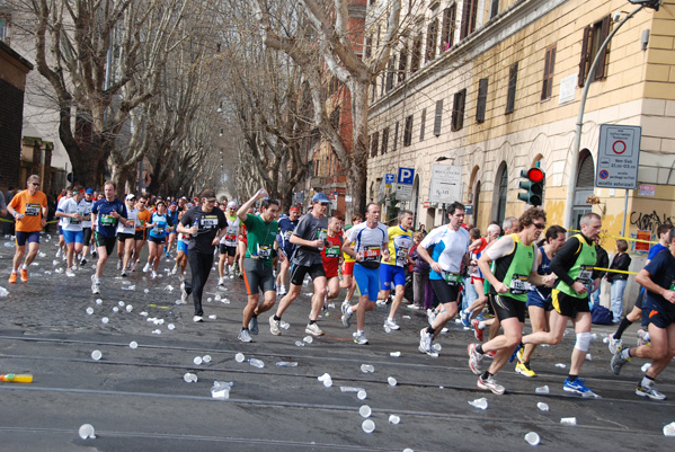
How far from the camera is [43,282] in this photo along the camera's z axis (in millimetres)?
13083

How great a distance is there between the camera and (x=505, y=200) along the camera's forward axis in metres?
22.7

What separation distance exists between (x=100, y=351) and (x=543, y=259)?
17.5 ft

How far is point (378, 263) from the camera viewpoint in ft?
31.6

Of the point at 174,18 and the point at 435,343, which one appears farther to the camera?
the point at 174,18

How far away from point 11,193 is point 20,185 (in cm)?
569

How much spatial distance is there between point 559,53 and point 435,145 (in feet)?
36.7

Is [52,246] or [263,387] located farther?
[52,246]

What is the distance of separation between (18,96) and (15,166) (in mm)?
2894

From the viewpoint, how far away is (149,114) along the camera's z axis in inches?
1272

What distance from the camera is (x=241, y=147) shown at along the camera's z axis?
6411 centimetres

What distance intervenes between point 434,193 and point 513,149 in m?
4.00

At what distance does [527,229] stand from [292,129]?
2828 centimetres

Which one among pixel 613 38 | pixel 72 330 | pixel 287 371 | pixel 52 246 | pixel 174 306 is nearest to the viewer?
pixel 287 371

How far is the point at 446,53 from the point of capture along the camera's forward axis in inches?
1126

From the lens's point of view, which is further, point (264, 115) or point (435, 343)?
point (264, 115)

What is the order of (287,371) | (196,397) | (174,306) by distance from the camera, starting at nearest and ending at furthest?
(196,397) < (287,371) < (174,306)

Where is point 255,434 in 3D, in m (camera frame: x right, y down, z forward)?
(-0.56, 1.43, 5.10)

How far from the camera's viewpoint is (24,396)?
5.67 metres

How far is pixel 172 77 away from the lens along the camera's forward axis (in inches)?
1512

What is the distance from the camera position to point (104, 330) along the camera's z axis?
877 centimetres

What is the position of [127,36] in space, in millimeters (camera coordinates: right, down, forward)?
(-7188, -6492, 25474)

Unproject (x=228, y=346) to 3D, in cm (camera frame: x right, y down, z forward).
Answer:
(-123, 136, 839)
